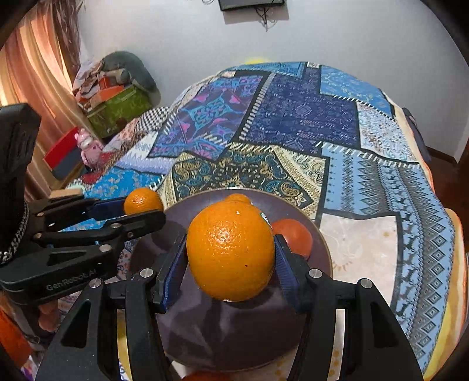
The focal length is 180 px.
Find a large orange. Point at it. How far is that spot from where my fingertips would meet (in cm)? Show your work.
Where the fingertips would meet: at (230, 244), depth ≈ 12.9 cm
Large orange: at (231, 251), depth ≈ 8.7 cm
Ahead = object depth - fingertip depth = 8.7 - 12.9 = -4.2 cm
Right of the fingertips ≈ 0.0 cm
Down from the fingertips ≈ -0.9 cm
Straight-line distance = sqrt(ahead^2 + right^2 + down^2) = sqrt((-4.2)^2 + 0.0^2 + (-0.9)^2) = 4.3 cm
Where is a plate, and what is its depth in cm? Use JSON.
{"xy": [205, 331], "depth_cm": 11.8}
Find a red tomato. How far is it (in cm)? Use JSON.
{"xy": [295, 236], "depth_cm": 13.5}
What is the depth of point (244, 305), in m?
0.134
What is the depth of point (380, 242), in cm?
12.3
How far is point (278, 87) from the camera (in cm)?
34.0
